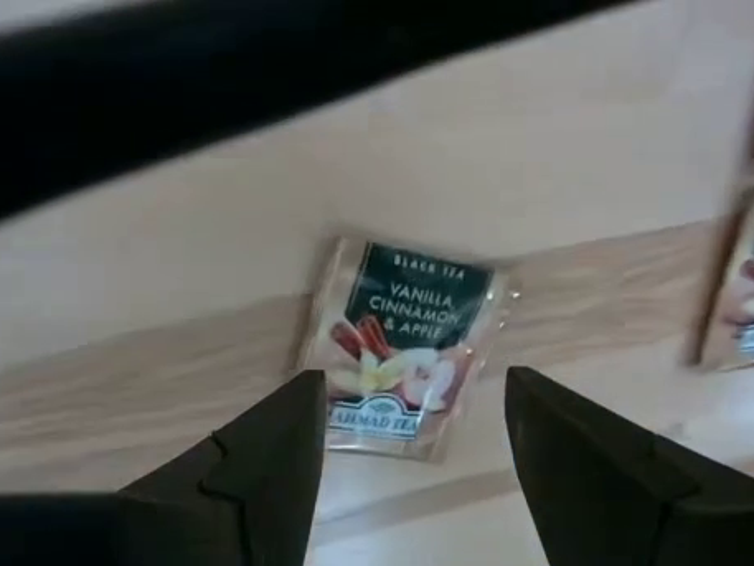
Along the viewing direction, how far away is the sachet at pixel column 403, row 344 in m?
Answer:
0.179 meters.
